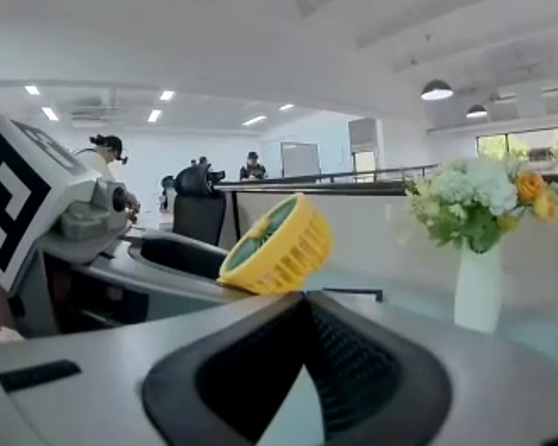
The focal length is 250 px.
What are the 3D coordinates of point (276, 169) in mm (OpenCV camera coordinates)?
(-59, -1045, 4981)

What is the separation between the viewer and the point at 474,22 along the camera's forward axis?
8.359 ft

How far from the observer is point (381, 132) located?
15.230 feet

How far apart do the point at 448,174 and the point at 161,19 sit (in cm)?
336.3

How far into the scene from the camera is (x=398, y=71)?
4.15 metres

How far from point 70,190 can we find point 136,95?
18.237ft

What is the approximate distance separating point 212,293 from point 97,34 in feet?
10.71

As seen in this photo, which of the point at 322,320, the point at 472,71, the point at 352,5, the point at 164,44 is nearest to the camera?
the point at 322,320

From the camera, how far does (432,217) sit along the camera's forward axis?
0.34 meters

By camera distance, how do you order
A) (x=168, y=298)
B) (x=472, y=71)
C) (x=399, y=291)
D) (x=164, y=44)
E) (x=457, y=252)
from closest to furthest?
(x=168, y=298) → (x=457, y=252) → (x=399, y=291) → (x=164, y=44) → (x=472, y=71)

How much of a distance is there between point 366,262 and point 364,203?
0.574ft

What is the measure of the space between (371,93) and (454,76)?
2.06m

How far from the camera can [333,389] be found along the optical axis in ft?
0.31

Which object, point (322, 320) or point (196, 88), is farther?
point (196, 88)

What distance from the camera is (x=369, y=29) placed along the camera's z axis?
11.091ft

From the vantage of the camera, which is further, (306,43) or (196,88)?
(306,43)

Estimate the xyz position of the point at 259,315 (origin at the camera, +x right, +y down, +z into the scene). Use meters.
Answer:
(-0.007, 0.032, 0.090)

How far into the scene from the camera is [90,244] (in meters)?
0.13

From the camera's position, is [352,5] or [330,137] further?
[330,137]

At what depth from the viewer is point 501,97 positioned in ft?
12.35

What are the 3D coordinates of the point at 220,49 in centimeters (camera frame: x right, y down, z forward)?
(-77.4, -209.6, 267.8)

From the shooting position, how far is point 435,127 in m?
4.96

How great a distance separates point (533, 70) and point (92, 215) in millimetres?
6469
